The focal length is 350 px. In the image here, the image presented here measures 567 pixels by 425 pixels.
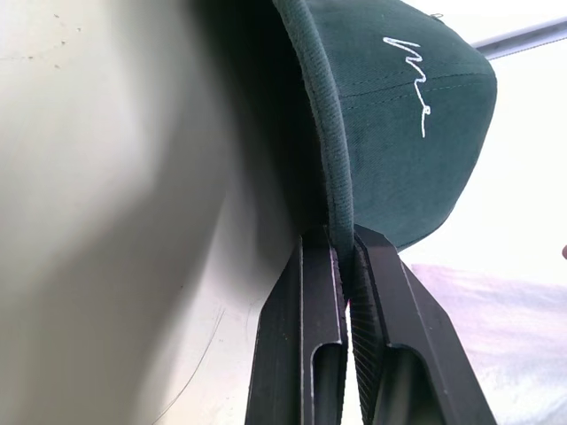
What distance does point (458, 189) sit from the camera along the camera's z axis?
167mm

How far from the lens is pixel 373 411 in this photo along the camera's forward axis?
6.4cm

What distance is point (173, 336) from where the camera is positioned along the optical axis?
0.312 feet

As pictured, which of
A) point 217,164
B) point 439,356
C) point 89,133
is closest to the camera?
point 439,356

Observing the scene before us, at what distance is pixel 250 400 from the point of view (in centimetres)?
5.5

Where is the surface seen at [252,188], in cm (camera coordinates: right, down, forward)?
(-0.9, -0.8, 12.1)

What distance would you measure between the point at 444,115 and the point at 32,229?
146 mm

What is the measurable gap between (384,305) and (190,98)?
0.083 meters

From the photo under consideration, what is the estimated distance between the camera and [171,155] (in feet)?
0.325

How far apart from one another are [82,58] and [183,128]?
31 millimetres

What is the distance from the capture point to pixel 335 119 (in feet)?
0.242

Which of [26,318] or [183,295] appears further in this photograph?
[183,295]

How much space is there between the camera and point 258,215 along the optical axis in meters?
0.125

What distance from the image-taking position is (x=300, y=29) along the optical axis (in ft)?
0.233

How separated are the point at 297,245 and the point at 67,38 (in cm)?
7.1

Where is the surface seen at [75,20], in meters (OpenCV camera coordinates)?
(-0.048, -0.045, 0.081)

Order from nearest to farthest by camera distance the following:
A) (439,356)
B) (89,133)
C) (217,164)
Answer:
(439,356) → (89,133) → (217,164)

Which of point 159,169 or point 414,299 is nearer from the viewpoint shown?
point 414,299

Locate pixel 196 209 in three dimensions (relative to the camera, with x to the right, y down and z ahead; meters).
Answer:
(-0.025, -0.001, 0.105)

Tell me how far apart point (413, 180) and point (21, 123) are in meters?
0.127

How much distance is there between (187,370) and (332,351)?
57 mm

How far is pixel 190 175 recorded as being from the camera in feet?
0.342
